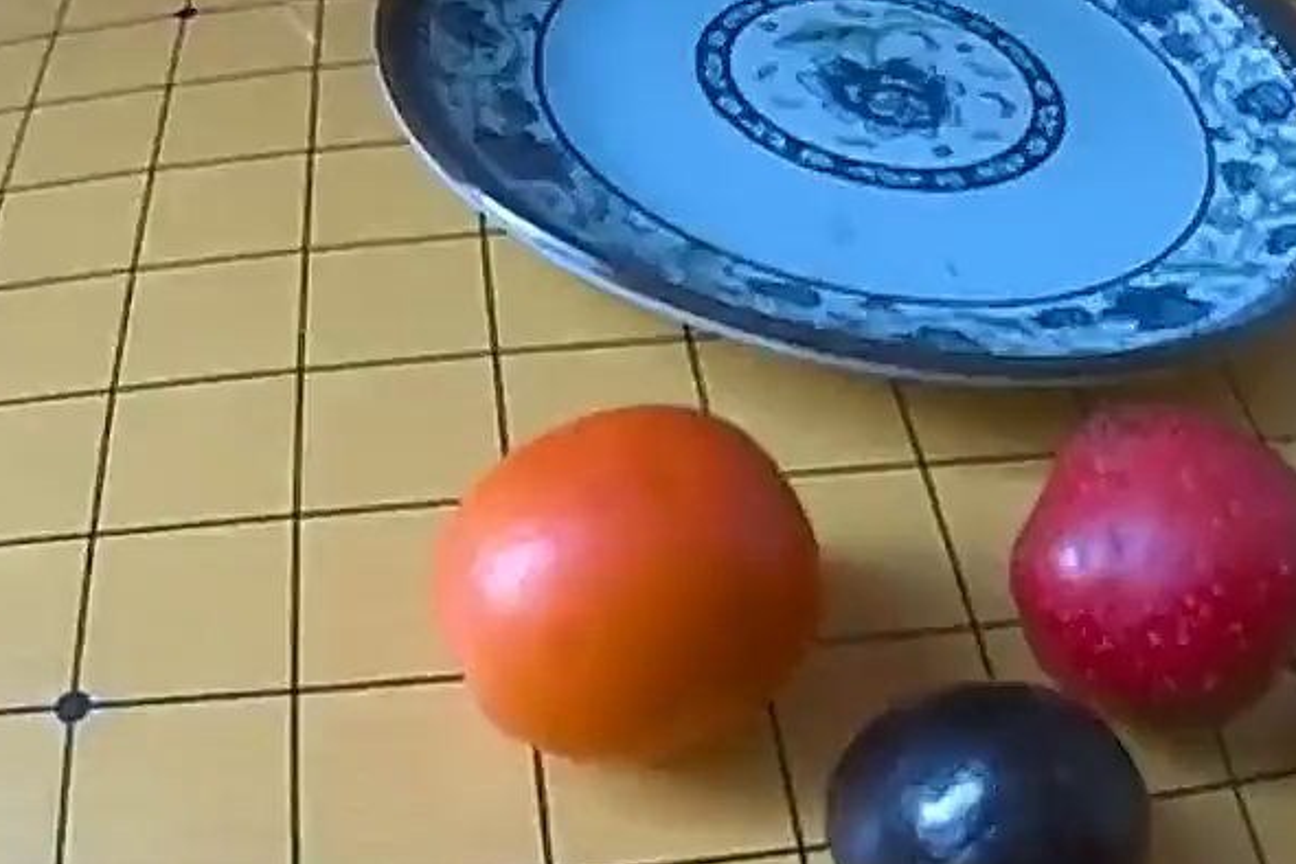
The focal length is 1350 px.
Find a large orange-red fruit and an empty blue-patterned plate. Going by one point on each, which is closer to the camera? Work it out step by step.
Large orange-red fruit: pixel (630, 582), depth ≈ 10.8 cm
Empty blue-patterned plate: pixel (1255, 209), depth ≈ 17.0 cm
Depths: 10.8 < 17.0
Closer: large orange-red fruit
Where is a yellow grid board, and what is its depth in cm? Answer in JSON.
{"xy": [246, 384], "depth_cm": 15.7}
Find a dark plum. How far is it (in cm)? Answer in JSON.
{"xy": [992, 849], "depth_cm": 9.8}
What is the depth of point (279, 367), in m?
0.159
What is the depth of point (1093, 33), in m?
0.200
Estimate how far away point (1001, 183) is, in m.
0.175
